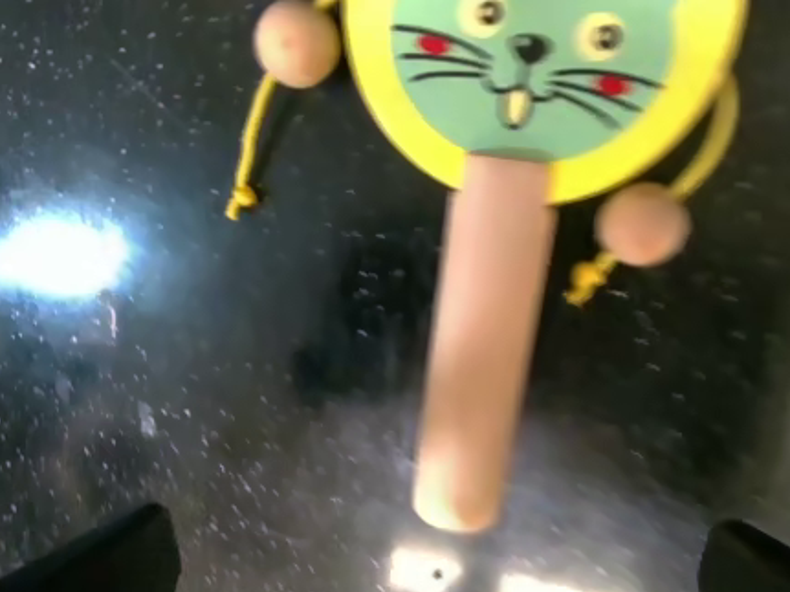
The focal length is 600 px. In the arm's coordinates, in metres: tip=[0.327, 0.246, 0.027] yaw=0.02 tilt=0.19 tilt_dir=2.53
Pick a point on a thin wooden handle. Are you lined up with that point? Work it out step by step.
Thin wooden handle: at (499, 228)
Going straight down, the gripper lands at: (447, 519)
Offset right in the picture ≈ 0.006 m
Offset up in the picture ≈ 0.049 m
Picture right, in the arm's axes = (cos(yaw), sin(yaw)) = (cos(0.02), sin(0.02)) = (1.000, 0.020)
Picture up, in the arm's axes = (-sin(yaw), cos(yaw)) = (-0.020, 1.000)
Move = offset right × picture right + offset up × picture up = 0.006 × (1.000, 0.020) + 0.049 × (-0.020, 1.000) = (0.005, 0.049) m
Goal = tip + move = (0.327, 0.246) + (0.005, 0.049) = (0.332, 0.295) m
Distance to move = √(0.005² + 0.049²) = 0.049 m
Lined up (within 0.02 m)? 0.049 ≥ 0.02, so no
